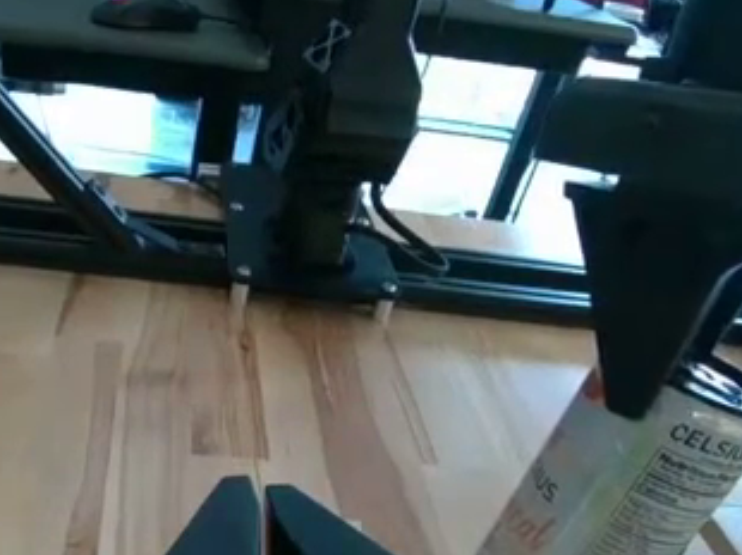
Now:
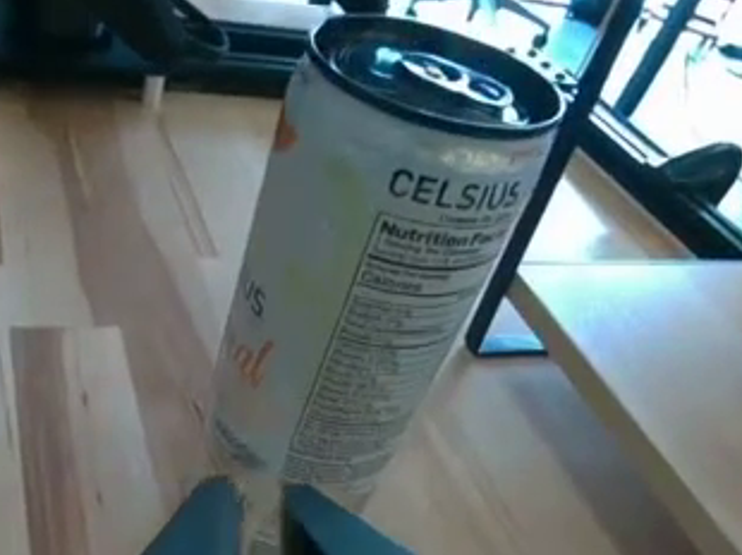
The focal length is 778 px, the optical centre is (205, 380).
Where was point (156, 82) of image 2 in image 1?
[387, 305]
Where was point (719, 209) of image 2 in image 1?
out of view
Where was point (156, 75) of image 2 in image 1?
[388, 299]
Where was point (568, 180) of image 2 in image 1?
out of view
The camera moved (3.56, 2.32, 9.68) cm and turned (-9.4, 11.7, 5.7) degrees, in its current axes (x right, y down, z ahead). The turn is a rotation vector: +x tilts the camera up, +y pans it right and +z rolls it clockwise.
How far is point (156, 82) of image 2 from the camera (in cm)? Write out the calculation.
Same point in image 1: (387, 305)
Lens distortion: small
With the camera's turn undone = (387, 305) rotated by (9.4, -11.7, -5.7) degrees = (213, 166)
Parallax in y = 166 - 82 = 84 px
Pixels from centre = 166 - 380 = -214 px
Depth = (focal length * move down - pixels from centre * move ahead) / parallax = (778 * 2.32 - (-214) * 9.68) / 84 = (1804.96 - (-2071.52)) / 84 = 3876.48 / 84 = 46.1 cm
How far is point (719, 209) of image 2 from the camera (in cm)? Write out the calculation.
Same point in image 1: out of view, so can't triangulate
Depth by eye ~ 47.7 cm
